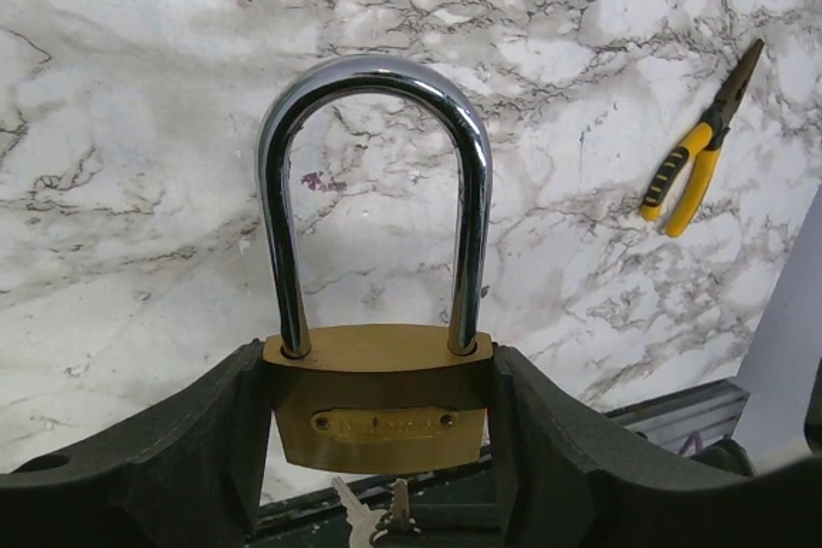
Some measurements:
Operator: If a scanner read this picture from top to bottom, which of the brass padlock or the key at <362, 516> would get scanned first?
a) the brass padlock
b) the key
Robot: a
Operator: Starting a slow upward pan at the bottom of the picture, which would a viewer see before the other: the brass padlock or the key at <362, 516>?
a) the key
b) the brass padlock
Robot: a
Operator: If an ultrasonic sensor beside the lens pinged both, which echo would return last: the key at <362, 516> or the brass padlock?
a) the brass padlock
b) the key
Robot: b
